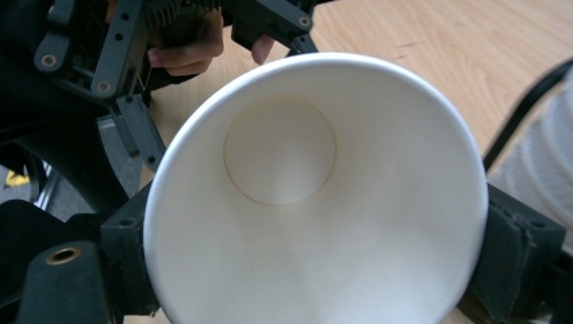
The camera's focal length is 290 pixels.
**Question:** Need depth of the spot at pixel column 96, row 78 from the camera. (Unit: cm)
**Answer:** 12.0 cm

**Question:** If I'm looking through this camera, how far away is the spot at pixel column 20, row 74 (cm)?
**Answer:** 26.9 cm

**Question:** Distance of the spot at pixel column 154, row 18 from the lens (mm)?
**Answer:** 144 mm

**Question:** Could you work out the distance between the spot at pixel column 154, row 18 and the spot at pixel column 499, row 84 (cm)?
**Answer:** 31.3 cm

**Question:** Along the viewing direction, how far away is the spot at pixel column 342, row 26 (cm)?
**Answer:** 39.7 cm

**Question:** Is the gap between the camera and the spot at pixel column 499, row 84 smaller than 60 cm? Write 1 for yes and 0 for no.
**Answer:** 1

